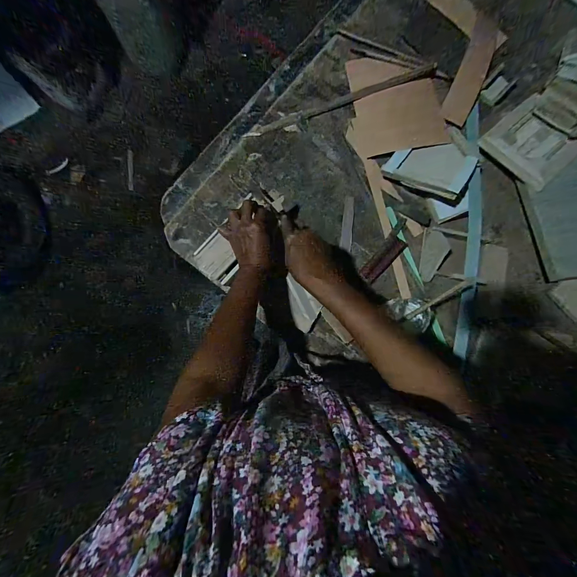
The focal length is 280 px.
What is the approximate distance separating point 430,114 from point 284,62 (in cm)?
32.8

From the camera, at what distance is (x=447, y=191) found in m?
0.48

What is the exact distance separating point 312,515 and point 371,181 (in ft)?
1.81

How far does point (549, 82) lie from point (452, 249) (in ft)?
1.41

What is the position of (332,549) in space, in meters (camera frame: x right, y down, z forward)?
(0.024, 0.140, 0.150)

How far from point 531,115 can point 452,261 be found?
352mm

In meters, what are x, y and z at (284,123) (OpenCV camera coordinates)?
(-0.007, -0.342, 0.575)

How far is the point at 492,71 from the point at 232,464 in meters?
0.83

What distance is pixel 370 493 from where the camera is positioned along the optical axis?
18.2 cm

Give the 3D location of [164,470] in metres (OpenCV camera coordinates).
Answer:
(-0.090, 0.132, 0.201)

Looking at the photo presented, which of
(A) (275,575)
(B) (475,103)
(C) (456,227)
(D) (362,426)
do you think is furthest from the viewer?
(B) (475,103)

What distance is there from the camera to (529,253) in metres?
0.54

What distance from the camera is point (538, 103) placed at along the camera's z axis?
21.94 inches

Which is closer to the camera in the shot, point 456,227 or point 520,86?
point 456,227

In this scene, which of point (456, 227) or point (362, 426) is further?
point (456, 227)

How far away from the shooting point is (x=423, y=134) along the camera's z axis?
1.887 feet

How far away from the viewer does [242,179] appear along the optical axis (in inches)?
22.31

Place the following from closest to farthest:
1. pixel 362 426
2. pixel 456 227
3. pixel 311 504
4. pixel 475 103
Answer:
1. pixel 311 504
2. pixel 362 426
3. pixel 456 227
4. pixel 475 103

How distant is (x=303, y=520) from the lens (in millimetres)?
160

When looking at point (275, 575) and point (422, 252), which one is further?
point (422, 252)

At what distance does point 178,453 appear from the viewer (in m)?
0.21

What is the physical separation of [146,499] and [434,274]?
1.740ft

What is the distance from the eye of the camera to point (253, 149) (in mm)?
572
